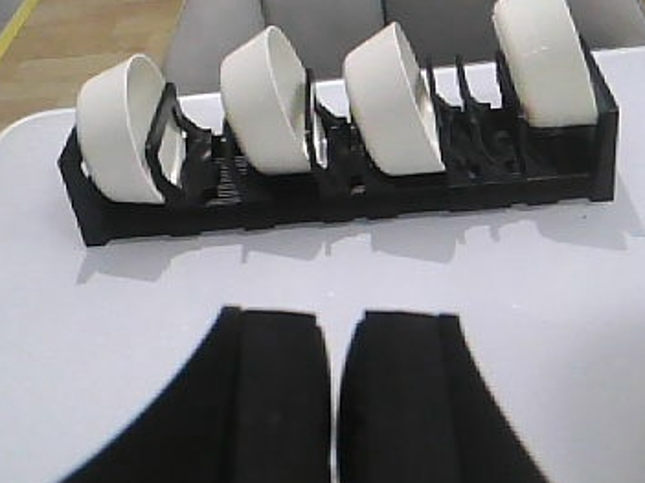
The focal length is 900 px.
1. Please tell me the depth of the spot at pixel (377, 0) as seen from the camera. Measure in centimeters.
96.0
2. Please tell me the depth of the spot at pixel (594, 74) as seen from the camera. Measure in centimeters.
64.8
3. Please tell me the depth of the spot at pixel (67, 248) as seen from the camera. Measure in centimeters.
69.5
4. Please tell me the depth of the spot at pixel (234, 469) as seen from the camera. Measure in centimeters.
8.2
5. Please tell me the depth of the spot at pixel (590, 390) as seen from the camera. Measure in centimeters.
53.1
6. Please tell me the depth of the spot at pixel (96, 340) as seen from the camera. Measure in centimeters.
61.3
